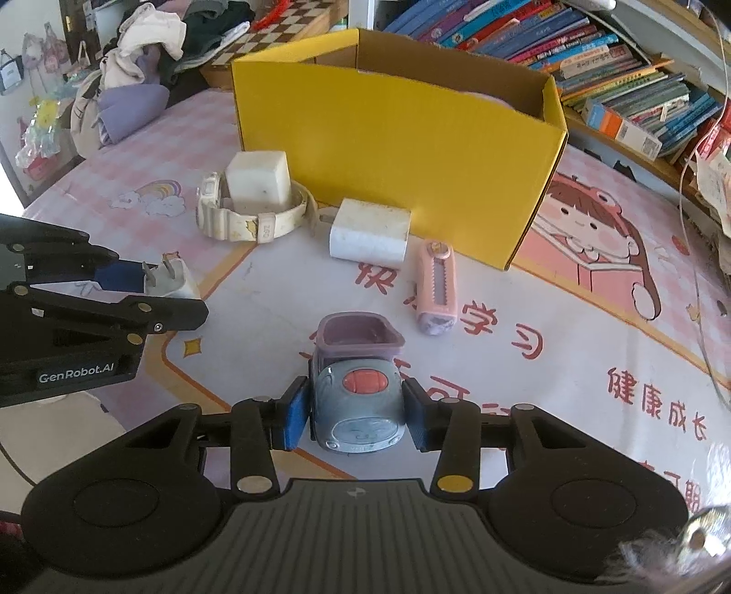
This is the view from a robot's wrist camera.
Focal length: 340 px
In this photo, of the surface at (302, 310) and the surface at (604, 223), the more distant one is the surface at (604, 223).
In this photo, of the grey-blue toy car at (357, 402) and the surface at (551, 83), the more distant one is the surface at (551, 83).
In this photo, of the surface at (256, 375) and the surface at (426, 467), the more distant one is the surface at (256, 375).
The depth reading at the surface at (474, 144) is 18 cm.
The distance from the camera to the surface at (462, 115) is 17 cm.
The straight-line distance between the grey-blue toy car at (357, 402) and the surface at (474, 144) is 16 cm.
